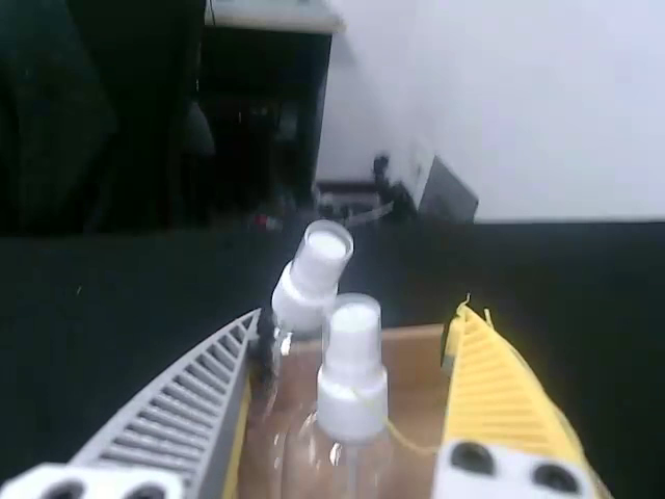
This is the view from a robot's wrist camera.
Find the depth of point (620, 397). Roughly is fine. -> approx. 31 centimeters
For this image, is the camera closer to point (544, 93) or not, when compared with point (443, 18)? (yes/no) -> yes
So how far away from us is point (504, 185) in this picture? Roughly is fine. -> approx. 103 centimeters
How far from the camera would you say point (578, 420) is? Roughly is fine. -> approx. 30 centimeters
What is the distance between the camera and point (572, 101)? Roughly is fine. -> approx. 83 centimeters
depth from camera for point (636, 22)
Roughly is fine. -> approx. 70 centimeters
